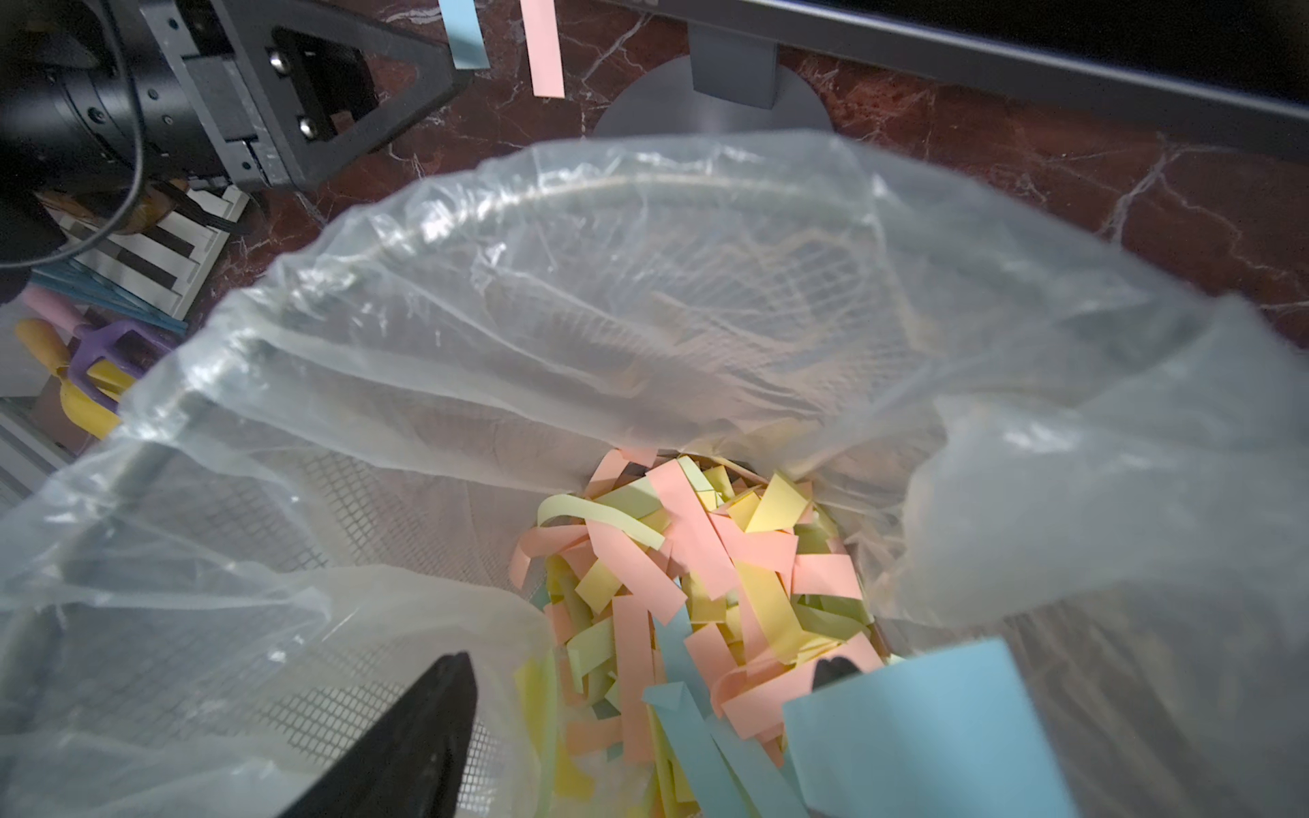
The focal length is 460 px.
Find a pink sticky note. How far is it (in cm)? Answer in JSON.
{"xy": [620, 552], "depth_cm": 25.6}
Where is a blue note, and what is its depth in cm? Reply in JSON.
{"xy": [920, 739], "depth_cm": 5.3}
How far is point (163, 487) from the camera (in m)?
0.10
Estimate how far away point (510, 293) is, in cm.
9.9
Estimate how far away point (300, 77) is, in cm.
18.6
